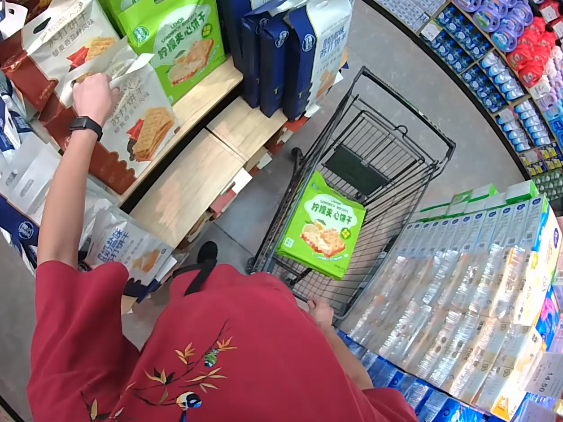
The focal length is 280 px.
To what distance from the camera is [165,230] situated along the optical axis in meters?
0.84

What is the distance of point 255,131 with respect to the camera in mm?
970

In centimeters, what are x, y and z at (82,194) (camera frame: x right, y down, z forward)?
(-31.4, -2.4, 35.6)

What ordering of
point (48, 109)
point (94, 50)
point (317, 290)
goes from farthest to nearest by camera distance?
point (317, 290) → point (94, 50) → point (48, 109)

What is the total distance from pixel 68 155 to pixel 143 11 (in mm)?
434

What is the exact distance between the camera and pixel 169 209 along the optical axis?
34.00 inches

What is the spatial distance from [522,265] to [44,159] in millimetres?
1377

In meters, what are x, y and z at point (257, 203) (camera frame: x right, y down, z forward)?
(-0.152, -0.045, 1.730)

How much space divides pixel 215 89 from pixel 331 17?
43.7 cm

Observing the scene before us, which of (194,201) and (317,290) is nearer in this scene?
(194,201)

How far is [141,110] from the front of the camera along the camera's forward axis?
0.60 m

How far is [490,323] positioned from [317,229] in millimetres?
737

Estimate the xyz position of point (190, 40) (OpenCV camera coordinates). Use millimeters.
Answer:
(-253, -482, 645)

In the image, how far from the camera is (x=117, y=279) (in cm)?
31.2

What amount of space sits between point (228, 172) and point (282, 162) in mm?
870

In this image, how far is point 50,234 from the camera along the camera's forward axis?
0.29 meters

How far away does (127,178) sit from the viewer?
68.7 cm

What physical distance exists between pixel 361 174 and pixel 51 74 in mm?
1170

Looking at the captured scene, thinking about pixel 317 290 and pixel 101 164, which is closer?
pixel 101 164

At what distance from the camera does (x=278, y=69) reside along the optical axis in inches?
30.32

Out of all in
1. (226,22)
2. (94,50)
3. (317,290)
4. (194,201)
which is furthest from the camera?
(317,290)

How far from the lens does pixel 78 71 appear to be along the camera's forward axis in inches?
17.17

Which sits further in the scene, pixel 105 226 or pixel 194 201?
pixel 194 201
